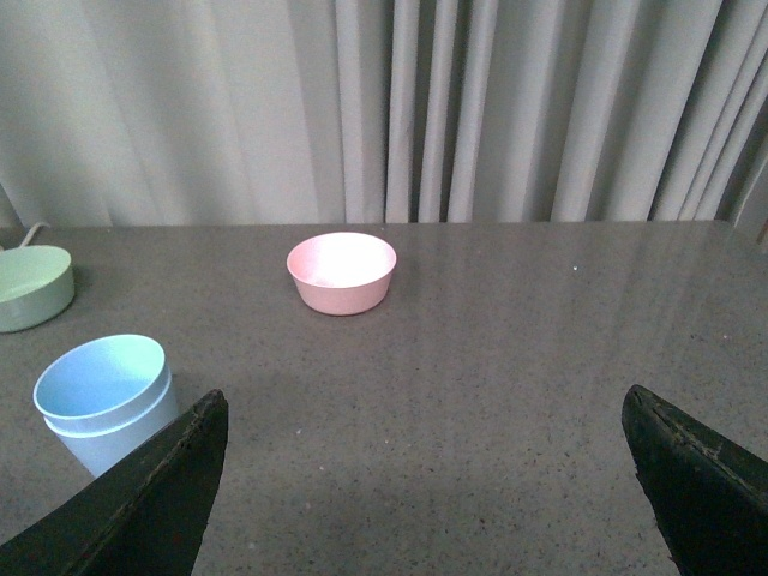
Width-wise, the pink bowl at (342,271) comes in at 0.113 m.
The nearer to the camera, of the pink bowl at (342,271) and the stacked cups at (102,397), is the stacked cups.
